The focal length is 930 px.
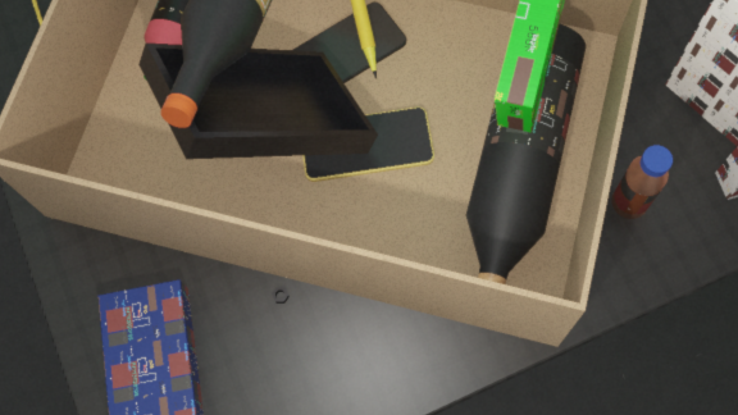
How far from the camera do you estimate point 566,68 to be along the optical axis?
1.02m

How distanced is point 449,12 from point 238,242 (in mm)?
411

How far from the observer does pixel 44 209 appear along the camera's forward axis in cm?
104.9

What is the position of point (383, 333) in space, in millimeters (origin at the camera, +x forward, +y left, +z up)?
(1017, -16, -138)

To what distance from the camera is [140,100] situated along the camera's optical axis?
1.12 meters

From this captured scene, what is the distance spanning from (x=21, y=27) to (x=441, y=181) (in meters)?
0.56

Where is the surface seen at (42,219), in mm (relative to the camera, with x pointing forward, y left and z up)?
(1079, 374, -14)

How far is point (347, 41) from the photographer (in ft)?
3.70

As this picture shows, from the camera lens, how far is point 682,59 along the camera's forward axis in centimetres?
103.8

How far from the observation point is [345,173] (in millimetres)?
1070

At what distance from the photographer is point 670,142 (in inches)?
42.39

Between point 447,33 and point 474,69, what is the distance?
0.06 meters

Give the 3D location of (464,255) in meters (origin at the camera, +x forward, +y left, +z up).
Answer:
(1.039, -0.108, -0.054)

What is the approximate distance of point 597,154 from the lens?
1.01 metres

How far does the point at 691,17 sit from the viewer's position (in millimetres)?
1131
